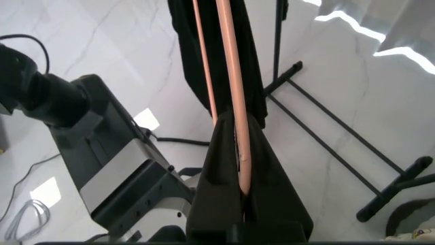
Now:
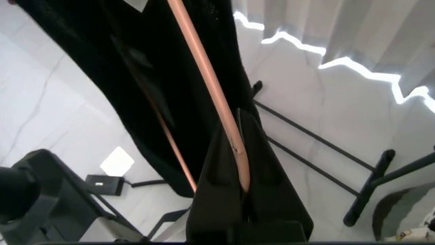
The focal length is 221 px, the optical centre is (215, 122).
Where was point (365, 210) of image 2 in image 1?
[383, 210]
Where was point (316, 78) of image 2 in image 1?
[362, 67]
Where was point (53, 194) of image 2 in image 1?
[99, 113]
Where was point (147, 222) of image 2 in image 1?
hidden
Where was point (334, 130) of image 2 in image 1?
[369, 125]
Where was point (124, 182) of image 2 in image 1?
[151, 134]
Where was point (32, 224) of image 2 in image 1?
[80, 134]
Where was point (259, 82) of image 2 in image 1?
[300, 63]
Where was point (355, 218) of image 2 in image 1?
[369, 215]
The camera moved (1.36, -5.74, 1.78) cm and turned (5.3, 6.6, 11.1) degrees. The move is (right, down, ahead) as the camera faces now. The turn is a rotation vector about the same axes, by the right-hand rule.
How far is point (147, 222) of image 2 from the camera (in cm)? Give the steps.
Same point in image 1: hidden, so can't triangulate
Depth ≈ 106.1 cm
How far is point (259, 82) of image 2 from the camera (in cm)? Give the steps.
Same point in image 1: (300, 63)
Lens distortion: small
With the camera's turn undone = (300, 63) rotated by (-5.3, -6.6, -11.1) degrees = (260, 74)
Disparity in y = 74 - 82 = -8 px, too small to triangulate
Depth ≈ 127.0 cm
